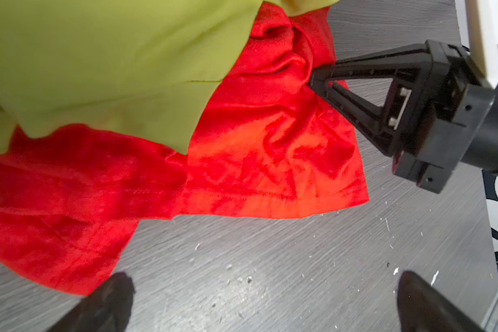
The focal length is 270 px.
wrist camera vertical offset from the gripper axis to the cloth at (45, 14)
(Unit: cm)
The up/down offset of the cloth at (45, 14) from the tool axis, in the gripper's own frame, is 8.1cm up.

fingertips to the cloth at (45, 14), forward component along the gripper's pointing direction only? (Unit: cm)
Looking down the gripper's axis, the fingertips are behind the cloth at (45, 14) by 2.4cm.

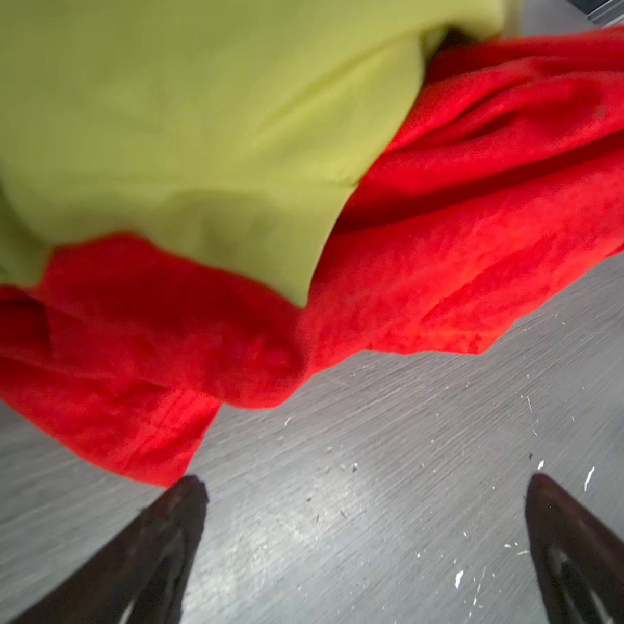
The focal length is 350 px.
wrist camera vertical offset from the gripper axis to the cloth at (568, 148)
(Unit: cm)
The up/down offset of the cloth at (568, 148) from the tool axis, in the gripper's own frame, is 7.9cm up.

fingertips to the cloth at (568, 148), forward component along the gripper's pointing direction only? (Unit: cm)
Looking down the gripper's axis, the fingertips are behind the cloth at (568, 148) by 4.9cm.

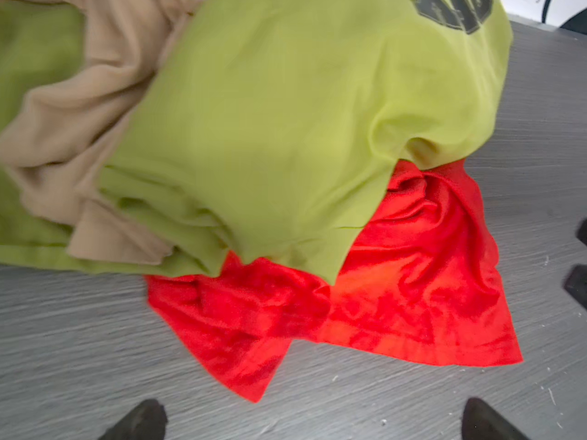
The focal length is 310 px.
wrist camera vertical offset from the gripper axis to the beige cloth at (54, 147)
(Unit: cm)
The up/down offset of the beige cloth at (54, 147) from the tool axis, in the gripper's own frame, is 5.9cm up.

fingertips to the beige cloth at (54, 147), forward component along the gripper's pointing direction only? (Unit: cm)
Looking down the gripper's axis, the fingertips are behind the beige cloth at (54, 147) by 10.1cm.

